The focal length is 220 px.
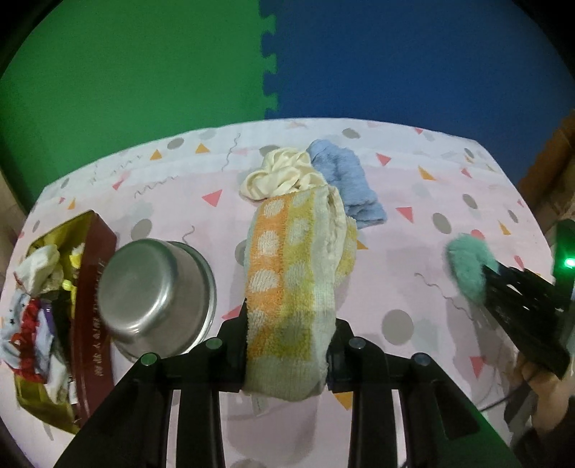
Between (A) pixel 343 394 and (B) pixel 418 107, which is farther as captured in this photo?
(B) pixel 418 107

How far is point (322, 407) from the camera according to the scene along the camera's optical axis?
13.3cm

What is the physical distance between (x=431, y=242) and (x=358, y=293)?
11.6cm

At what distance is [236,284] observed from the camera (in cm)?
18.8

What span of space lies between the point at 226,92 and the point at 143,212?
9.36 inches

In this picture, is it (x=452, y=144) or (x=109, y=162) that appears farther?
(x=452, y=144)

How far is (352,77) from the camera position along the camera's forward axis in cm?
29.1

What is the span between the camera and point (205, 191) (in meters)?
0.251

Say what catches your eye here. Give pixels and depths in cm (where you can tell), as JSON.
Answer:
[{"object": "upturned steel bowl", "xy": [155, 292], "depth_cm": 14.1}, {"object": "rolled blue towel", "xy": [345, 184], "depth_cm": 20.2}, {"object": "cream scrunchie", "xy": [279, 175], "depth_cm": 21.3}, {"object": "dark red box", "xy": [90, 284]}]

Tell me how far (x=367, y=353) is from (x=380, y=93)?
0.425 meters

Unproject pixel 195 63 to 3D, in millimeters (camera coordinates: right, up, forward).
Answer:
(-145, 287, 242)

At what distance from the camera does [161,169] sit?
0.278 metres

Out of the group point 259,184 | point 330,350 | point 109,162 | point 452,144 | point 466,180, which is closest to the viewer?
point 330,350

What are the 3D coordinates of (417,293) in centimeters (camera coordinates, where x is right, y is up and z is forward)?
(12.4, -4.7, 18.2)

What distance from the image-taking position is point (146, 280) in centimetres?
14.5

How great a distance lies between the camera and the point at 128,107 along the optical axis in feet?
0.864

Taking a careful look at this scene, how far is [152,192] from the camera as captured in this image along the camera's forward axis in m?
0.254

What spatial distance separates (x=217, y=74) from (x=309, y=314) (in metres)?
0.373
